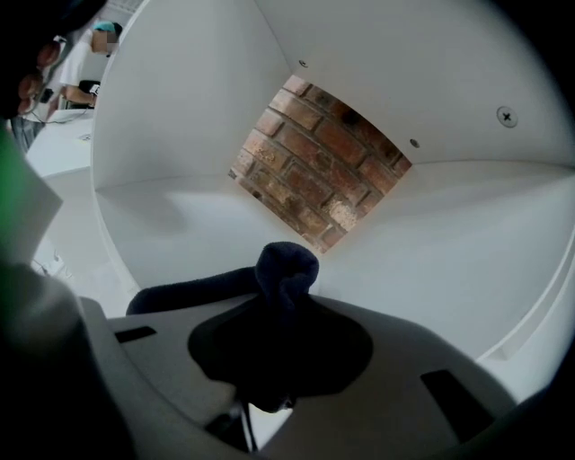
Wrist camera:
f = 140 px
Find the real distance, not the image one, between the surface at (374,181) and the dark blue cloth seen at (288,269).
277 mm.
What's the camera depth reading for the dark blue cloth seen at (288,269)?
99 mm.
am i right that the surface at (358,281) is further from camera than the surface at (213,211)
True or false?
False.
